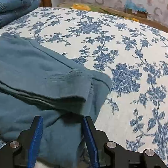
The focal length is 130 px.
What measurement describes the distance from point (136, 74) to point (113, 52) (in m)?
0.06

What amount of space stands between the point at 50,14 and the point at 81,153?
1.285 ft

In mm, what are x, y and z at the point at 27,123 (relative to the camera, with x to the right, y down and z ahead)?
(-61, 44, 132)

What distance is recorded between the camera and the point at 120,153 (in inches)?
2.78

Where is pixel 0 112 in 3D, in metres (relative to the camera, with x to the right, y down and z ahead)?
(-0.099, 0.035, 0.134)

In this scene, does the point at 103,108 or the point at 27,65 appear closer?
the point at 103,108

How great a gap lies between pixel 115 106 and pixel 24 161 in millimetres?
128

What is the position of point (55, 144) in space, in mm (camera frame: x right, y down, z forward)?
(-26, 59, 118)

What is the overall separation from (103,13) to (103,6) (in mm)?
845

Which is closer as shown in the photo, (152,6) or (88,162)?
(88,162)

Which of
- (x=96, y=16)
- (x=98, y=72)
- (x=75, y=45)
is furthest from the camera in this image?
(x=96, y=16)

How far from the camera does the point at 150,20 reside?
165.9 cm

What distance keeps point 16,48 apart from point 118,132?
214mm

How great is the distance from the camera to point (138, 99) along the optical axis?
0.17 m

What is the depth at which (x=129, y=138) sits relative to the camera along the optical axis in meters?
0.14

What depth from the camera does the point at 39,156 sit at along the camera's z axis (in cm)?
11.1

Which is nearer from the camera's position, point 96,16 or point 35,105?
point 35,105

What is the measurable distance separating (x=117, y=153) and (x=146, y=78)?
16.2 centimetres

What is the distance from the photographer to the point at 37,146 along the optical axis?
0.272ft

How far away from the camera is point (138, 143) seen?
0.431 feet

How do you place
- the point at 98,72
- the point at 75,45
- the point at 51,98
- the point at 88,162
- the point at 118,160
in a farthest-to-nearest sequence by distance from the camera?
the point at 75,45 > the point at 98,72 > the point at 51,98 > the point at 88,162 > the point at 118,160

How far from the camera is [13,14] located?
12.82 inches

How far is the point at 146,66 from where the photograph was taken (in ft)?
0.73
